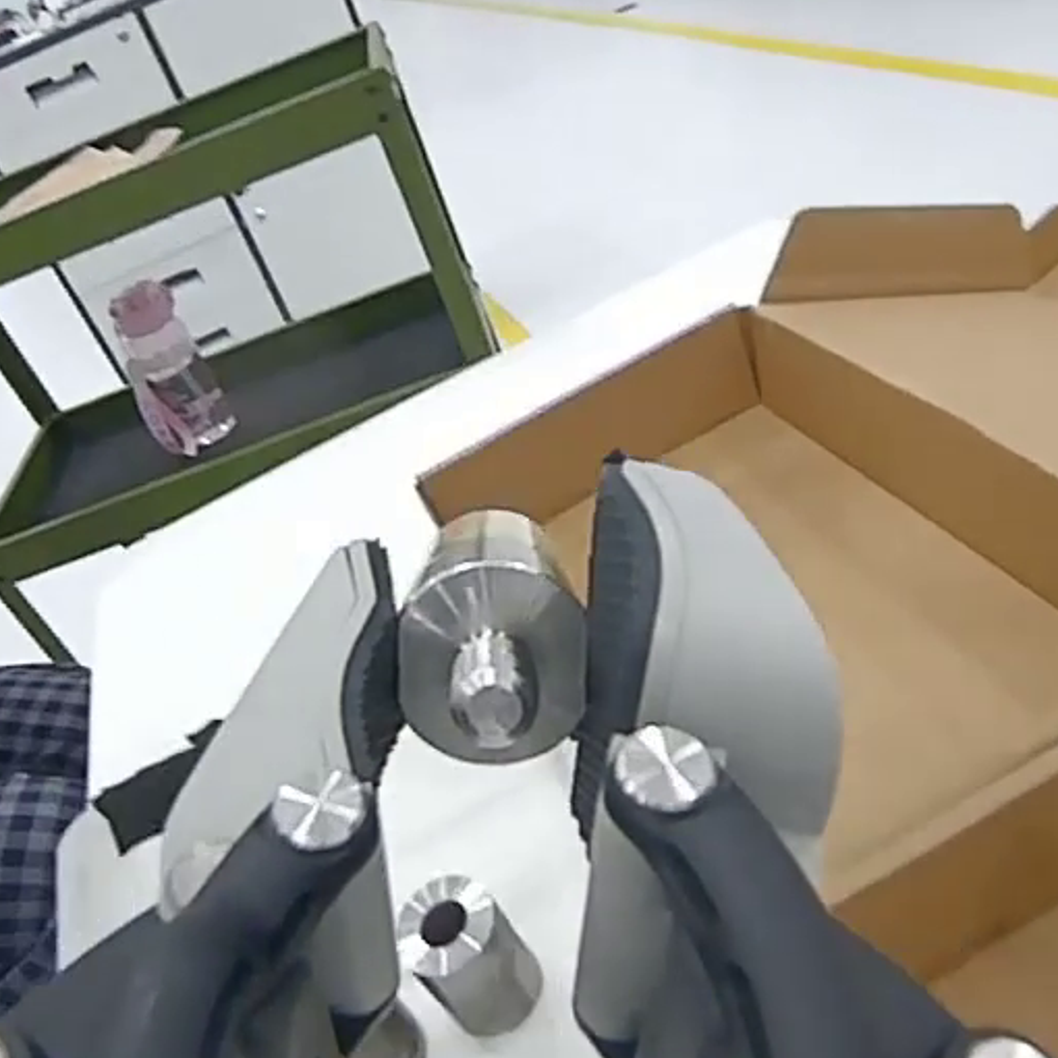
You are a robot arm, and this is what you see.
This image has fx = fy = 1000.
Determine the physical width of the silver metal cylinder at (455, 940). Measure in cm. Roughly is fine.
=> 3 centimetres.
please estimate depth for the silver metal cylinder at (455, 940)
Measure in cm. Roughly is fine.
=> 34 centimetres.
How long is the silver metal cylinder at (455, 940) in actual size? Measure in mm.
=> 61 millimetres.
